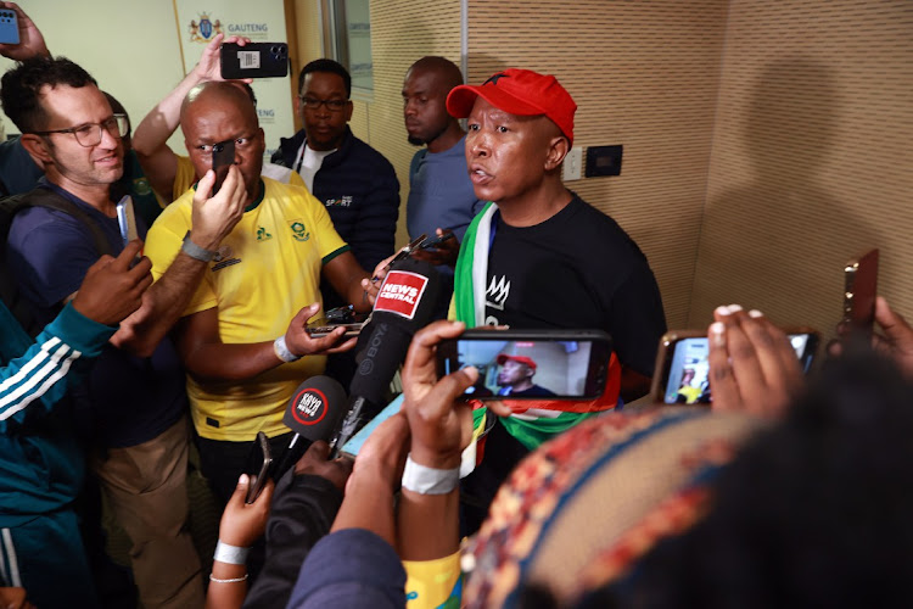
what is distance of the black phone case @ (255, 60) to the camera
Give it in centimeters. Tell me briefly.
The black phone case @ (255, 60) is at a depth of 147 cm.
what is distance of the red baseball cap @ (519, 98) to the camera
Give it in centimeters. Tell me briefly.
The red baseball cap @ (519, 98) is at a depth of 109 cm.
what is distance of the black microphone @ (390, 339) to the camera
Give it in centimeters. Tell me briefly.
The black microphone @ (390, 339) is at a depth of 88 cm.
what is distance of the white wristband @ (429, 479) to the camera
Give it in centimeters. Tell me briefly.
The white wristband @ (429, 479) is at a depth of 67 cm.
what is distance of the black eyeglasses @ (95, 130) to the camera
Give it in centimeters. Tell me briefly.
The black eyeglasses @ (95, 130) is at a depth of 123 cm.
what is distance of point (255, 59) to the camera
Give it in centimeters. Tell me briefly.
Point (255, 59) is at a depth of 147 cm.
How far off is point (817, 306) from whoever took this picture? Give it in centimeters. Tell me briefly.
Seen from the camera, point (817, 306) lies at a depth of 156 cm.
How far away from the viewer does point (63, 277) sit? Give it in centimeters. Tell me briefly.
Relative to the camera, point (63, 277) sits at a depth of 108 cm.
